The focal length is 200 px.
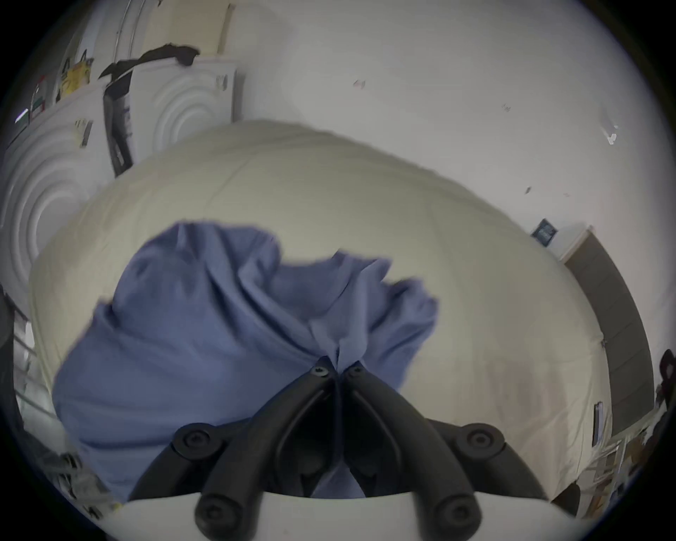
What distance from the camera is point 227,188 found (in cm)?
31.1

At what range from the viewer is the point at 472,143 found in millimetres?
647

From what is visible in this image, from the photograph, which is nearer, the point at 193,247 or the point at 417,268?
the point at 193,247

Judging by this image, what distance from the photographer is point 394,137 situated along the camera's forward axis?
0.75m

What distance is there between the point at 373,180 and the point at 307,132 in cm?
45.2

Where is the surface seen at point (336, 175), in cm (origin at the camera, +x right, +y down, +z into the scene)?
(-0.4, -23.7, 45.8)

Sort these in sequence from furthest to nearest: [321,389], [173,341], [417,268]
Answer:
[417,268] → [173,341] → [321,389]

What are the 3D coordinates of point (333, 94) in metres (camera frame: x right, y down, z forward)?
(-0.021, -0.804, 0.679)

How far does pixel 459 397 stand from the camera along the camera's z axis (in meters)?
0.19

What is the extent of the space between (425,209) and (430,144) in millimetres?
504

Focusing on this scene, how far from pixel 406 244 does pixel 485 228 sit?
1.677ft

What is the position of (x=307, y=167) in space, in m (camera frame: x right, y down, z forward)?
(-0.075, -0.252, 0.441)

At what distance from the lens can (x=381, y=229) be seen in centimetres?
35.3

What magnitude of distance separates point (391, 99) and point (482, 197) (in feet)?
2.10

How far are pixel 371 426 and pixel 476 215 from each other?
0.88 meters

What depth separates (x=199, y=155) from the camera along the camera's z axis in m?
0.37

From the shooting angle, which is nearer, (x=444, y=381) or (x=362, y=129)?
(x=444, y=381)

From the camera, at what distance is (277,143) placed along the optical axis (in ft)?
1.71

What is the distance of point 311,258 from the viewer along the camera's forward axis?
0.26 meters

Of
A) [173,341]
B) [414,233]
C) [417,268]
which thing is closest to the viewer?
[173,341]

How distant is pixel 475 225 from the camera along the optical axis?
57.5 cm

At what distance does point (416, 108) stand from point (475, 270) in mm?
747

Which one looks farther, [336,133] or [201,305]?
[336,133]
